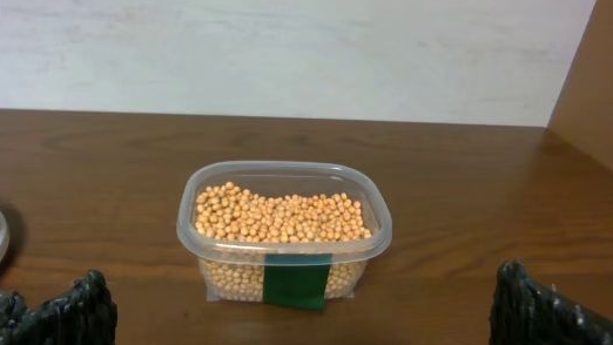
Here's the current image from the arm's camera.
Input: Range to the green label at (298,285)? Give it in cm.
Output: Depth: 28.0 centimetres.
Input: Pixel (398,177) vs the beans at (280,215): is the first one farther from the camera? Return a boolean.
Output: True
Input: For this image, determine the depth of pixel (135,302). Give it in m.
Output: Approximately 0.289 metres.
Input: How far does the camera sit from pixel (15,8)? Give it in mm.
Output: About 489 millimetres.
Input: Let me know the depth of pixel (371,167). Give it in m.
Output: Looks like 0.506 metres.
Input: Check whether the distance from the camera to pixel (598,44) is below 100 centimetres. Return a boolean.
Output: True
